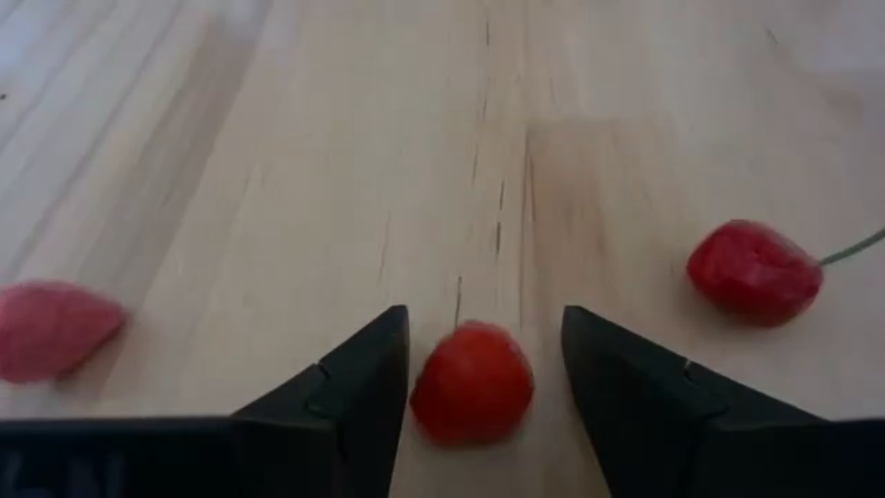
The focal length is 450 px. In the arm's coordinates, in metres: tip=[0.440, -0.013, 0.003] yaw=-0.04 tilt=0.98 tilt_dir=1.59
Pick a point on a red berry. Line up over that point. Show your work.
Red berry: pixel (473, 385)
Spot straight below the gripper: (486, 331)
Error right in the picture ≈ -0.003 m
Error up in the picture ≈ -0.016 m
Picture right, in the arm's axes = (cos(yaw), sin(yaw)) = (cos(-0.04), sin(-0.04)) = (0.999, -0.040)
Picture up, in the arm's axes = (-sin(yaw), cos(yaw)) = (0.040, 0.999)
Move = error right * picture right + error up * picture up = -0.003 * (0.999, -0.040) + (-0.016) * (0.040, 0.999) = (-0.004, -0.016) m
Goal = tip + move = (0.440, -0.013) + (-0.004, -0.016) = (0.436, -0.029) m
Length of the move = sqrt((-0.004)^2 + (-0.016)^2) = 0.016 m
Lined up before the move (within 0.02 m)? 0.016 < 0.02, so yes
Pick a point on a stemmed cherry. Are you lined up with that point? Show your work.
Stemmed cherry: pixel (754, 270)
Spot straight below the gripper: (486, 331)
Error right in the picture ≈ 0.059 m
Error up in the picture ≈ 0.004 m
Picture right, in the arm's axes = (cos(yaw), sin(yaw)) = (cos(-0.04), sin(-0.04)) = (0.999, -0.040)
Picture up, in the arm's axes = (-sin(yaw), cos(yaw)) = (0.040, 0.999)
Move = error right * picture right + error up * picture up = 0.059 * (0.999, -0.040) + 0.004 * (0.040, 0.999) = (0.059, 0.002) m
Goal = tip + move = (0.440, -0.013) + (0.059, 0.002) = (0.499, -0.011) m
Length of the move = sqrt(0.059^2 + 0.002^2) = 0.059 m
Lined up (within 0.02 m)? 0.059 >= 0.02, so no
